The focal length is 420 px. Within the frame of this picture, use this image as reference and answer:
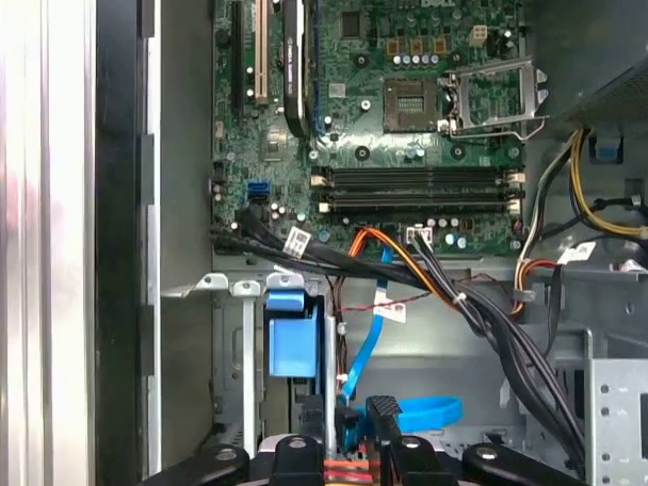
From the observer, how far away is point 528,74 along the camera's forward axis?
315mm

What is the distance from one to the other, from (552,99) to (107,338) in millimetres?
318

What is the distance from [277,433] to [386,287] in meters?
0.130

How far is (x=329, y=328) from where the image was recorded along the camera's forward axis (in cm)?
20.7

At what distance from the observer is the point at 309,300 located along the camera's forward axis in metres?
0.205

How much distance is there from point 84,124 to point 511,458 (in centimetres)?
40.6

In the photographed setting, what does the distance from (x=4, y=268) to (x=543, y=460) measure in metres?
0.471

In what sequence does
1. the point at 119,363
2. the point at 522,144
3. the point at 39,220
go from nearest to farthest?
the point at 119,363
the point at 522,144
the point at 39,220

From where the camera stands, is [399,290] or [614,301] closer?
[614,301]

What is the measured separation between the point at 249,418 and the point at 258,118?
0.236 m

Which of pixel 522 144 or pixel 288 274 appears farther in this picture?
pixel 522 144

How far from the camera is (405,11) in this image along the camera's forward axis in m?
0.345

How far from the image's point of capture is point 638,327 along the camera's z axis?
20.5 centimetres

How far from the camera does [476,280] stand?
13.41 inches

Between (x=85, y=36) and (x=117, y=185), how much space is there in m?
0.277

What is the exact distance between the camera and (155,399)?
18.8 centimetres

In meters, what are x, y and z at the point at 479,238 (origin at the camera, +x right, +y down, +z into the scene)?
(0.122, -0.004, 0.335)

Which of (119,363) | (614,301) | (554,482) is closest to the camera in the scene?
(554,482)

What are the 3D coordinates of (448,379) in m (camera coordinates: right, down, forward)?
(0.103, 0.114, 0.348)

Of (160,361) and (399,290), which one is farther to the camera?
(399,290)

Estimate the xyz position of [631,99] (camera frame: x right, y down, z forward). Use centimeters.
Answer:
(19.1, -8.9, 26.4)

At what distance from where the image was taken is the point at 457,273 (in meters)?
0.343

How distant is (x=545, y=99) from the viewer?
31.0 centimetres
